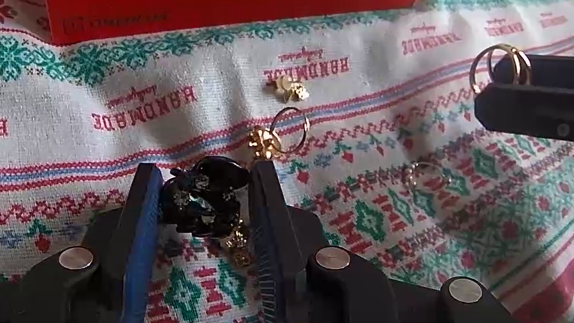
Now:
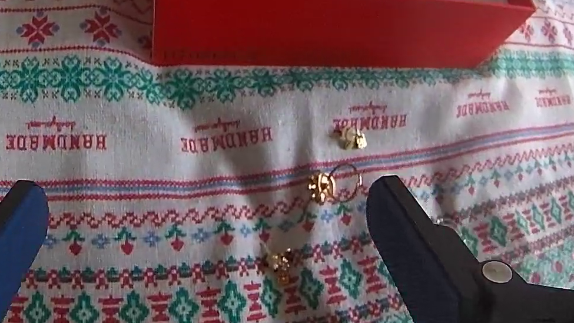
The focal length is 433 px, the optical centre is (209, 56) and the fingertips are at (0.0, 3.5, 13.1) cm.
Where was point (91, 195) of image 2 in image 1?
out of view
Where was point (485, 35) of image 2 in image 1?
out of view
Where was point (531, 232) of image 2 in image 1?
[522, 158]
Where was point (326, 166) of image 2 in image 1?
[266, 122]
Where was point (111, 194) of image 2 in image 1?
[17, 183]
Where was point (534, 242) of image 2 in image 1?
[528, 167]
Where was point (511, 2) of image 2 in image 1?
out of view
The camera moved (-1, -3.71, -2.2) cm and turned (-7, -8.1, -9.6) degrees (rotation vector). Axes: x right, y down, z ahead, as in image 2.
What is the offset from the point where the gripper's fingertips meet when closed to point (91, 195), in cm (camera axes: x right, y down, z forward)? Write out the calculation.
Same point in image 1: out of view, so can't triangulate
Depth ≈ 15.3 cm
Right of the camera ≈ -4.5 cm
Down from the camera ≈ 5.3 cm
From the fingertips = (right, down, depth) - fingertips = (-4.5, 5.3, 15.3) - (0.0, 3.5, 13.1) = (-4.5, 1.8, 2.2) cm
Between the fingers? no
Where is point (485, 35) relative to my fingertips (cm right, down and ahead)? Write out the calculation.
Same point in image 1: out of view, so can't triangulate
Depth ≈ 18.3 cm
Right of the camera ≈ 13.7 cm
Down from the camera ≈ -1.0 cm
From the fingertips = (right, down, depth) - fingertips = (13.7, -1.0, 18.3) - (0.0, 3.5, 13.1) = (13.7, -4.5, 5.2) cm
Between the fingers? no
